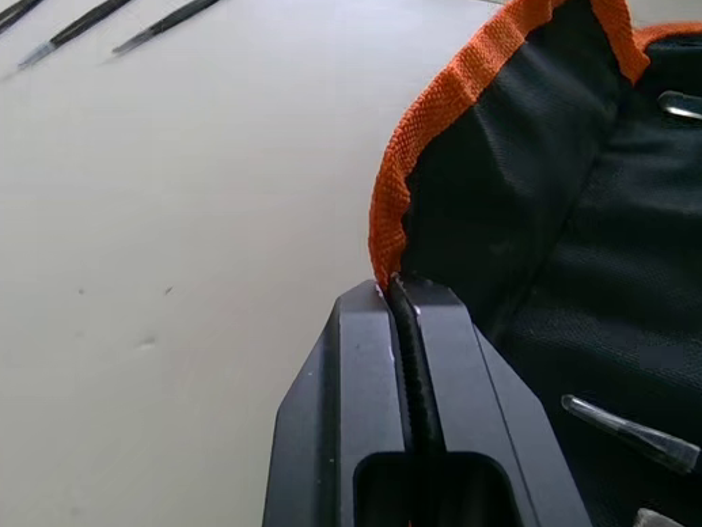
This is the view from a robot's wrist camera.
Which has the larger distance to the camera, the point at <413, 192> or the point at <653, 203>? the point at <653, 203>
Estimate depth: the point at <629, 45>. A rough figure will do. ~0.16 metres
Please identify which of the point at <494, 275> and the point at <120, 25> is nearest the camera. the point at <494, 275>
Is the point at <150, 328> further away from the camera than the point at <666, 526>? yes
